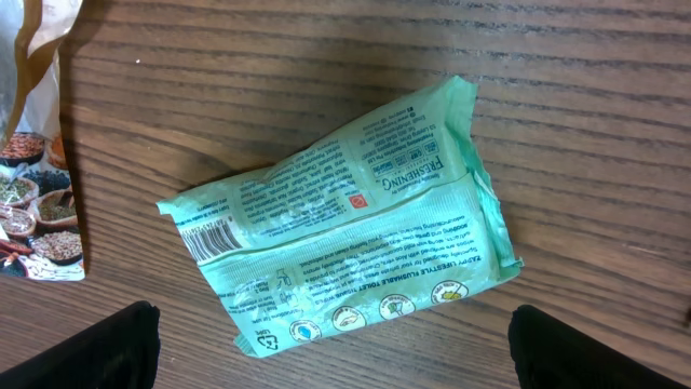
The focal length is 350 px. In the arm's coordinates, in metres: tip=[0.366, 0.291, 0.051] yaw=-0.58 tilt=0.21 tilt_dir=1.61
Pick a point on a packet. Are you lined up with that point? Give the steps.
Packet: at (349, 237)
Going straight down, the gripper lands at: (353, 268)
Offset right in the picture ~ -0.002 m
Offset up in the picture ~ 0.012 m
Picture right, in the arm's axes = (cos(yaw), sin(yaw)) = (cos(-0.58), sin(-0.58)) = (0.836, -0.548)
Picture up, in the arm's axes = (-sin(yaw), cos(yaw)) = (0.548, 0.836)
Move = offset right * picture right + offset up * picture up = -0.002 * (0.836, -0.548) + 0.012 * (0.548, 0.836) = (0.005, 0.011) m
Goal = tip + move = (0.366, 0.291) + (0.005, 0.011) = (0.371, 0.302) m
Distance to move = sqrt(0.005**2 + 0.011**2) = 0.012 m
Lined up (within 0.02 m)? 0.012 < 0.02, so yes
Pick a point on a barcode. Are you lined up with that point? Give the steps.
Barcode: at (209, 241)
Going straight down, the gripper lands at: (353, 268)
Offset right in the picture ~ -0.054 m
Offset up in the picture ~ 0.006 m
Picture right, in the arm's axes = (cos(yaw), sin(yaw)) = (cos(-0.58), sin(-0.58)) = (0.836, -0.548)
Picture up, in the arm's axes = (-sin(yaw), cos(yaw)) = (0.548, 0.836)
Move = offset right * picture right + offset up * picture up = -0.054 * (0.836, -0.548) + 0.006 * (0.548, 0.836) = (-0.042, 0.035) m
Goal = tip + move = (0.366, 0.291) + (-0.042, 0.035) = (0.324, 0.326) m
Distance to move = sqrt((-0.042)**2 + 0.035**2) = 0.055 m
Lined up (within 0.02 m)? 0.055 >= 0.02, so no
